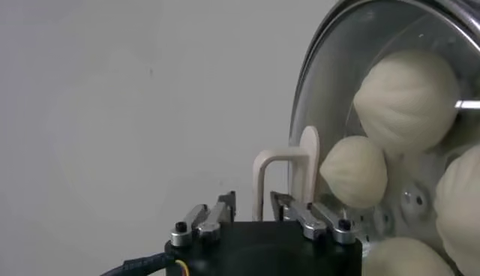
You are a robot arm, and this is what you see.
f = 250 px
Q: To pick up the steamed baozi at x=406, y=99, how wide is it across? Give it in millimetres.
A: Approx. 64 mm.
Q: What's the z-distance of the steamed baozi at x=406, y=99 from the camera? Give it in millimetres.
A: Approx. 160 mm.
